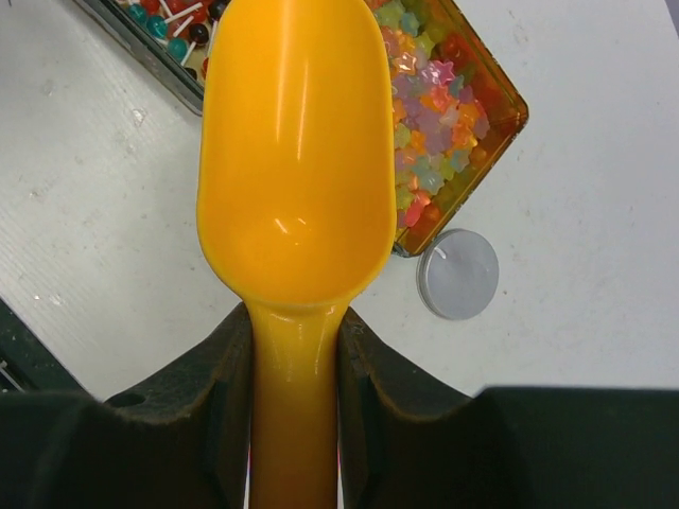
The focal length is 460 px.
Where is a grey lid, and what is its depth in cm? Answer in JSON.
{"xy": [458, 274], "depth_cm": 42.0}
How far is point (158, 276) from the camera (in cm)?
33.9
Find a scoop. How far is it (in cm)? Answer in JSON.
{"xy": [293, 159], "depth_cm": 14.1}
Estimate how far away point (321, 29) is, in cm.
14.9
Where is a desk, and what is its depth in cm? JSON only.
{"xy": [15, 191], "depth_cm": 30.3}
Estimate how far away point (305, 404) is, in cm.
11.8
